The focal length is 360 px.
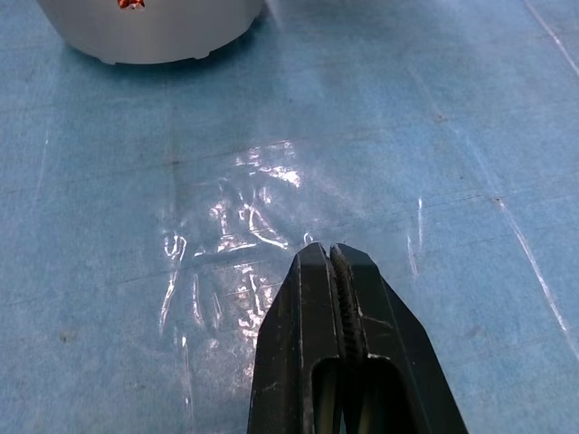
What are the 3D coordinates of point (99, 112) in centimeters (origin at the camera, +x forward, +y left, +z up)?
(13.6, 7.2, 4.1)

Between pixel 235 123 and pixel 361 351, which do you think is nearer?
pixel 361 351

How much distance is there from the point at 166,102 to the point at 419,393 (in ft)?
0.427

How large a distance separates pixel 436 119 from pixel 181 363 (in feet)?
0.410

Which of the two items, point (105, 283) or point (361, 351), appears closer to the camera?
point (361, 351)

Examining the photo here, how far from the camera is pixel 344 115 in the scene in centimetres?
13.9

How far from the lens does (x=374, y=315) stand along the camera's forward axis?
6.7 centimetres

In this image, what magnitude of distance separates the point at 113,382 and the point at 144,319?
17mm

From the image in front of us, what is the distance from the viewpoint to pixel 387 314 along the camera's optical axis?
0.222ft

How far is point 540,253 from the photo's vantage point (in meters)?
0.115

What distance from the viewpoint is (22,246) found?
4.36 inches

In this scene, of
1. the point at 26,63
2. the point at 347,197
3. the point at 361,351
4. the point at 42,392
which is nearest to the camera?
the point at 361,351

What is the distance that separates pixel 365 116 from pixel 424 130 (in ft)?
0.076

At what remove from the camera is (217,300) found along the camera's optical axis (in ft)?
0.346

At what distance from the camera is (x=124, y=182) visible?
12.2 centimetres

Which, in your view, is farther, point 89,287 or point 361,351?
point 89,287

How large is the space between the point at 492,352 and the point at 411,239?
0.039m

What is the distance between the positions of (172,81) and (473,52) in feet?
0.433

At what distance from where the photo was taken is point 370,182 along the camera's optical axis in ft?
0.412

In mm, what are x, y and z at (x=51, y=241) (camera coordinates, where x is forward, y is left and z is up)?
(112, 74, -8)

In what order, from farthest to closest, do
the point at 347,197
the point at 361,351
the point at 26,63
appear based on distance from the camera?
1. the point at 26,63
2. the point at 347,197
3. the point at 361,351

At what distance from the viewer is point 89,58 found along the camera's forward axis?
149 millimetres

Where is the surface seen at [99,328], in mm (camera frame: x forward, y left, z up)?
(100, 53, -31)
